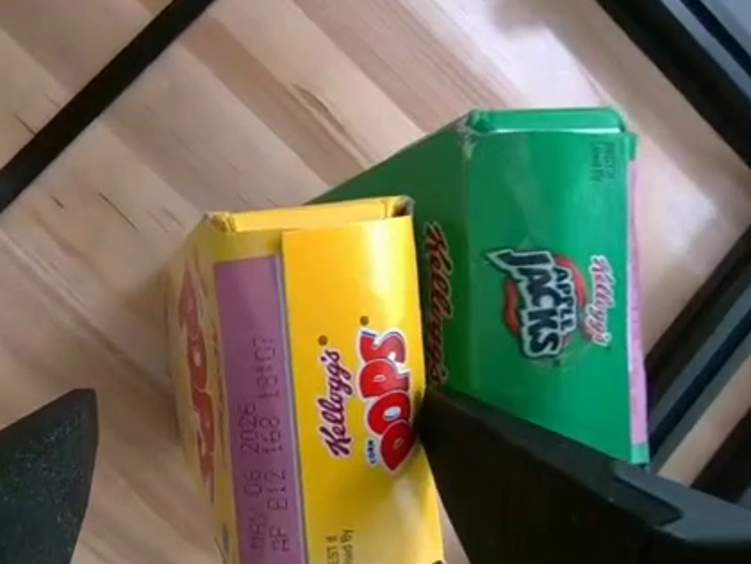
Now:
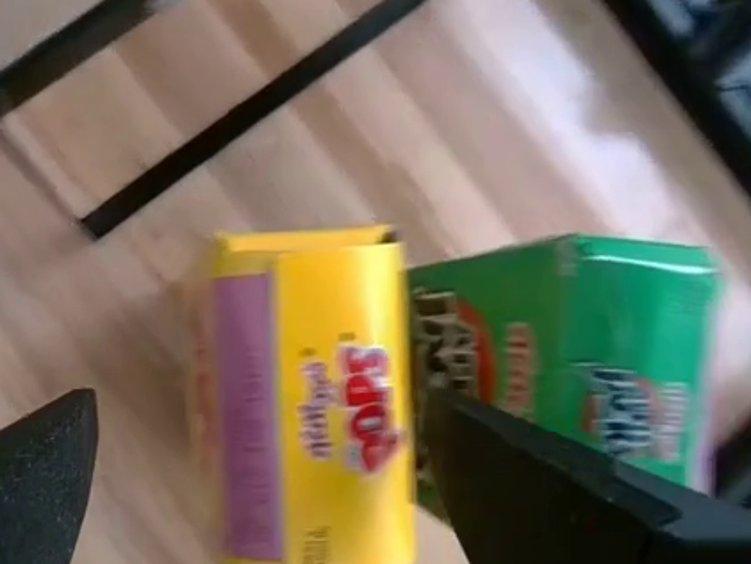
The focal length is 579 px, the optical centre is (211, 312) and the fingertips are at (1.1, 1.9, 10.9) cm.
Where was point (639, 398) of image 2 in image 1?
[559, 280]
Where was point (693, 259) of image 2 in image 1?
[600, 120]
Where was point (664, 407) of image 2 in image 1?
[587, 285]
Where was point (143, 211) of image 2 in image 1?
[41, 178]
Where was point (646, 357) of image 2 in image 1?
[562, 233]
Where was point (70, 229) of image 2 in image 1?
out of view
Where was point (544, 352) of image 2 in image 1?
[457, 247]
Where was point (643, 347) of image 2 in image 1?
[557, 222]
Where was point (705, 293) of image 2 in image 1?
[616, 153]
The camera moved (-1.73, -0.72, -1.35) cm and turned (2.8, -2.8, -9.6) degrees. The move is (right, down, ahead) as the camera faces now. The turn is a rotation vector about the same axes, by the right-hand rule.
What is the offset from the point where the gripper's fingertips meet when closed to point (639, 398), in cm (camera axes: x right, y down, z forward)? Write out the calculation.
Match in image 1: (559, 280)
Lens distortion: small
Corrected for the turn = (559, 280) rotated by (-2.8, 2.8, 9.6) degrees = (597, 370)
Shift in x = 597 - 639 = -42 px
Pixels from centre = 597 - 211 = 386 px
Depth = (focal length * move right - pixels from centre * move ahead) / shift = (579 * (-1.73) - 386 * (-1.35)) / (-42) = (-1001.67 - (-521.1)) / (-42) = -480.57 / (-42) = 11.4 cm
Right of the camera = (x - centre x) * depth / focal length = (639 - 211) * 11.4 / 579 = 8.4 cm
Down from the camera = (y - centre y) * depth / focal length = (398 - 312) * 11.4 / 579 = 1.7 cm
Offset = (right, down, depth) - fingertips = (8.4, 1.7, 11.4) - (1.1, 1.9, 10.9) = (7.3, -0.2, 0.5) cm
Between the fingers? no
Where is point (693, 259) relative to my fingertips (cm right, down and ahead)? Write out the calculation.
Match in image 1: (600, 120)
Lens distortion: small
Corrected for the turn = (600, 120) rotated by (-2.8, 2.8, 9.6) degrees = (662, 216)
Shift in y = 216 - 259 = -43 px
Pixels from centre = 216 - 312 = -96 px
Depth = (focal length * move down - pixels from centre * move ahead) / shift = (579 * (-0.72) - (-96) * (-1.35)) / (-43) = (-416.88 - 129.6) / (-43) = -546.48 / (-43) = 12.7 cm
Right of the camera = (x - centre x) * depth / focal length = (693 - 211) * 12.7 / 579 = 10.6 cm
Down from the camera = (y - centre y) * depth / focal length = (259 - 312) * 12.7 / 579 = -1.2 cm
Offset = (right, down, depth) - fingertips = (10.6, -1.2, 12.7) - (1.1, 1.9, 10.9) = (9.5, -3.1, 1.8) cm
Between the fingers? no
